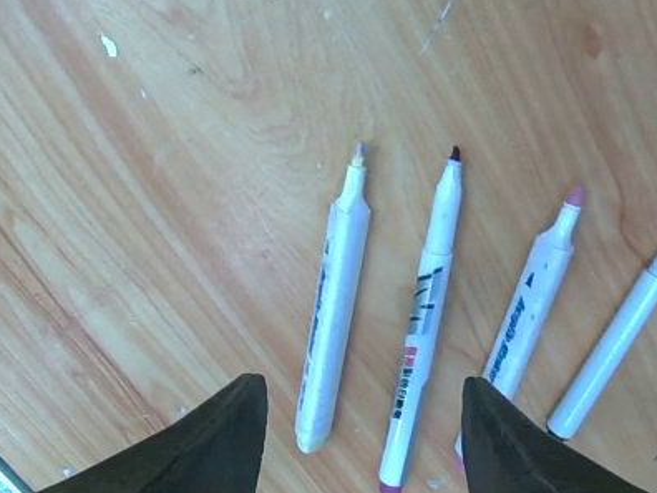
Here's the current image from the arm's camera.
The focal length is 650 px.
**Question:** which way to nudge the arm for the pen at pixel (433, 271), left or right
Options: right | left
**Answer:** right

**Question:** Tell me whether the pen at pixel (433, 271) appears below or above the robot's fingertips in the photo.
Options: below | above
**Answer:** above

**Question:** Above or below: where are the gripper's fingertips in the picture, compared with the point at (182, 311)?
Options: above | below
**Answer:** below

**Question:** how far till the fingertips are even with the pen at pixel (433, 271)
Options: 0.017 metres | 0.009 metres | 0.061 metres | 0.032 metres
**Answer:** 0.061 metres

